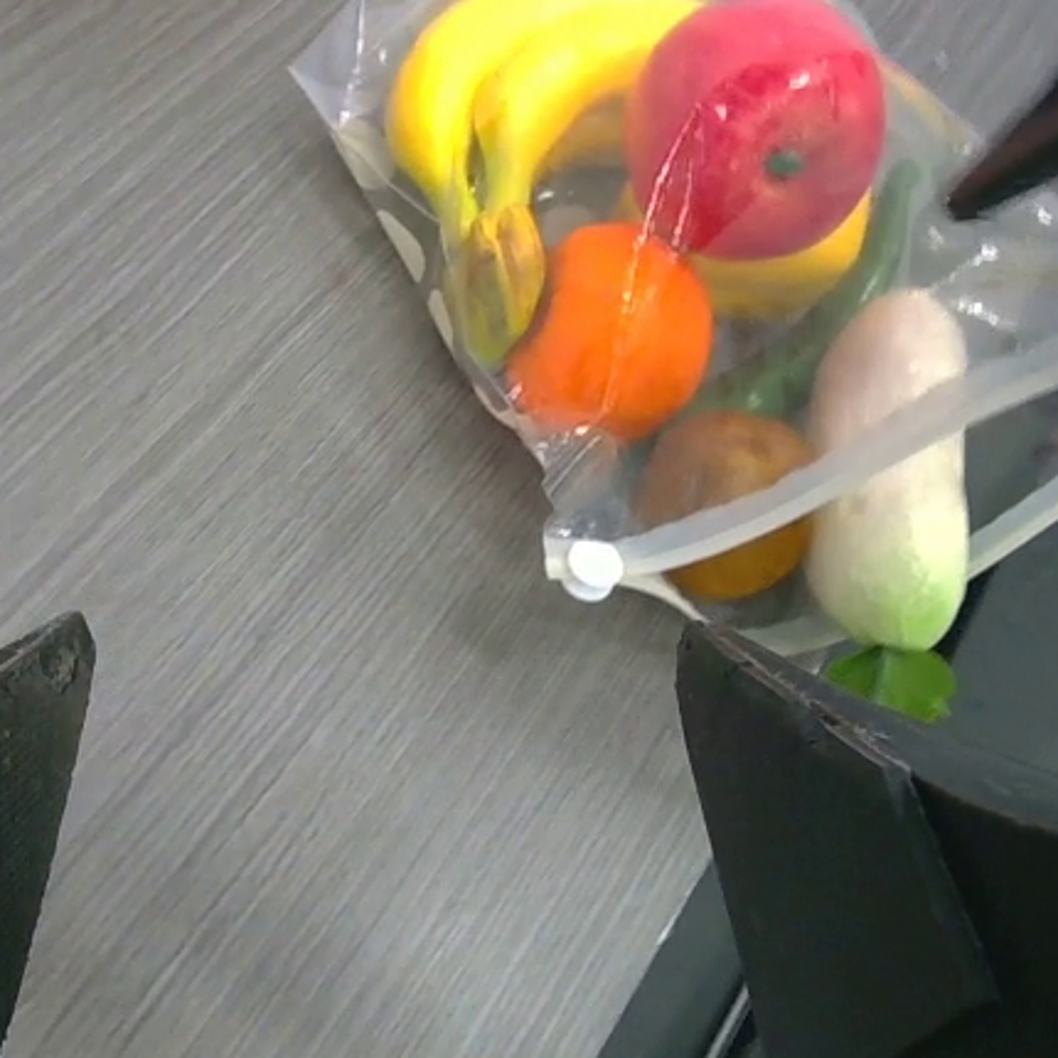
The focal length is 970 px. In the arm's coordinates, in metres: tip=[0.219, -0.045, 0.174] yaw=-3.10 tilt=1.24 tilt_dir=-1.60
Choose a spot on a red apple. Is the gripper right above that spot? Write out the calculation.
Red apple: pixel (756, 104)
Going straight down, the gripper lands at: (301, 769)
Offset right in the image ≈ 0.109 m
Offset up in the image ≈ 0.168 m
Image right, in the arm's axes = (cos(yaw), sin(yaw)) = (cos(-3.10), sin(-3.10)) = (-0.999, -0.042)
Image up, in the arm's axes = (-sin(yaw), cos(yaw)) = (0.042, -0.999)
Move = offset right * image right + offset up * image up = 0.109 * (-0.999, -0.042) + 0.168 * (0.042, -0.999) = (-0.102, -0.172) m
Target = tip + move = (0.219, -0.045) + (-0.102, -0.172) = (0.117, -0.217) m
Distance to move = sqrt((-0.102)^2 + (-0.172)^2) = 0.200 m
Lined up (within 0.02 m)? 0.200 >= 0.02, so no
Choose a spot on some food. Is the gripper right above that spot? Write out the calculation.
Food: pixel (714, 458)
Going straight down, the gripper lands at: (301, 769)
Offset right in the image ≈ 0.116 m
Offset up in the image ≈ 0.086 m
Image right, in the arm's axes = (cos(yaw), sin(yaw)) = (cos(-3.10), sin(-3.10)) = (-0.999, -0.042)
Image up, in the arm's axes = (-sin(yaw), cos(yaw)) = (0.042, -0.999)
Move = offset right * image right + offset up * image up = 0.116 * (-0.999, -0.042) + 0.086 * (0.042, -0.999) = (-0.112, -0.091) m
Target = tip + move = (0.219, -0.045) + (-0.112, -0.091) = (0.107, -0.136) m
Distance to move = sqrt((-0.112)^2 + (-0.091)^2) = 0.144 m
Lined up (within 0.02 m)? 0.144 >= 0.02, so no
